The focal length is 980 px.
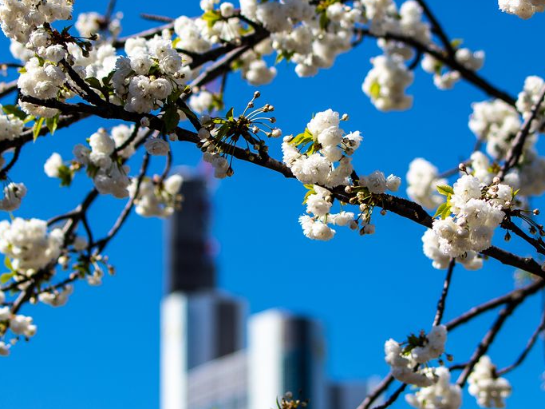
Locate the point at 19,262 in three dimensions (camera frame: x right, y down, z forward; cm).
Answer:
(-104, 24, 406)

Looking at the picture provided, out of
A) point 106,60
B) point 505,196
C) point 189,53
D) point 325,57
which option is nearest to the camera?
point 505,196

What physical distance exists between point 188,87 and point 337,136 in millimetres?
607

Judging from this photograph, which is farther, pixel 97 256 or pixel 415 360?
pixel 97 256

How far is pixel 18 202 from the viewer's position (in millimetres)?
3684

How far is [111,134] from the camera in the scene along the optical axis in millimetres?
4425

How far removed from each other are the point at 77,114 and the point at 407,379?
1.43 meters

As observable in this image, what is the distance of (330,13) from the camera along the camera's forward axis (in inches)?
180

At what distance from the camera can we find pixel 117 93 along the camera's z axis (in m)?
2.91

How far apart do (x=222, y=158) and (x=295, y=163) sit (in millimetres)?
207

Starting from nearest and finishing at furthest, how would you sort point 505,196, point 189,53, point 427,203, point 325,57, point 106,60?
point 505,196 → point 106,60 → point 189,53 → point 325,57 → point 427,203

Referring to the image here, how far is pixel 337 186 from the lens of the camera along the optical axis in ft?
9.02

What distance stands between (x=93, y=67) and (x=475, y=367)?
2591mm

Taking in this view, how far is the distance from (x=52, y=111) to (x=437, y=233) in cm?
130

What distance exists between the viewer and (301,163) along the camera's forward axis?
2697 mm

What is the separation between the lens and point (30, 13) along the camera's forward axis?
9.93 feet

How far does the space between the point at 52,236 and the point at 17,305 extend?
0.31 m

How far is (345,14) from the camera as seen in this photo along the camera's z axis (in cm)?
475

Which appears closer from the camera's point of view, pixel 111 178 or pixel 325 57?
pixel 111 178

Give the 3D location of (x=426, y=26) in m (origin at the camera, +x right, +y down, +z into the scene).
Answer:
(0.97, -1.12, 6.09)

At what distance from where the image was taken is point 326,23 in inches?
176

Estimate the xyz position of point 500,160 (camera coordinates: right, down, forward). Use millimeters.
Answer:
(1341, -260, 5679)
